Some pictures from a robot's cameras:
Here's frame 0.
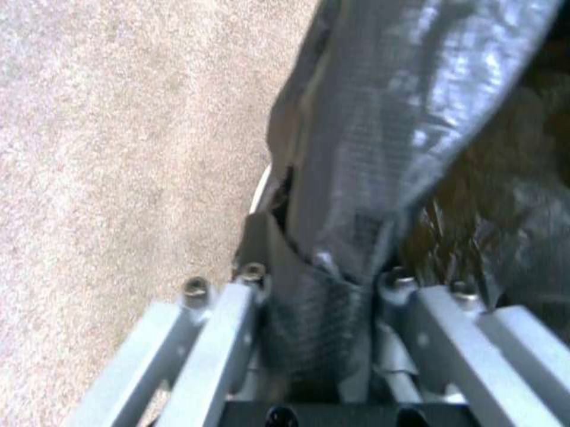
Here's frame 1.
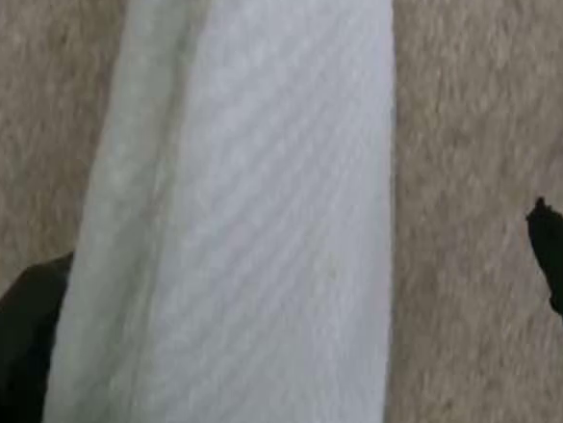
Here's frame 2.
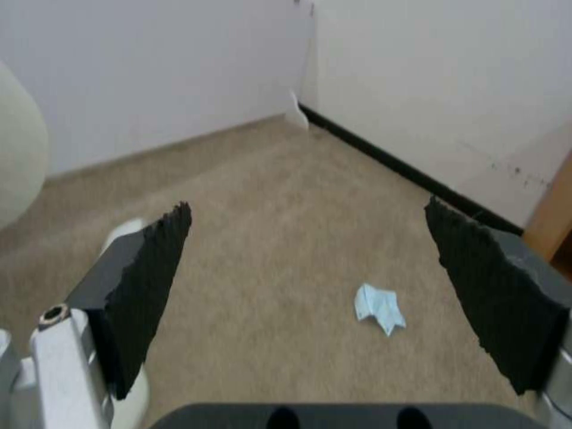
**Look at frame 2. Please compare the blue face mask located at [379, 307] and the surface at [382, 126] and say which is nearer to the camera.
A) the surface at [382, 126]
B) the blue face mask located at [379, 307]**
B)

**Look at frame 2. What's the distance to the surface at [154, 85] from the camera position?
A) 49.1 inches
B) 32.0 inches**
B)

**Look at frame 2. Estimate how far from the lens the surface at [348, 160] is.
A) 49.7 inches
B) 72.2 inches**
A)

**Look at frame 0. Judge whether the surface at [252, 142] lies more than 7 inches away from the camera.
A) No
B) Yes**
B)

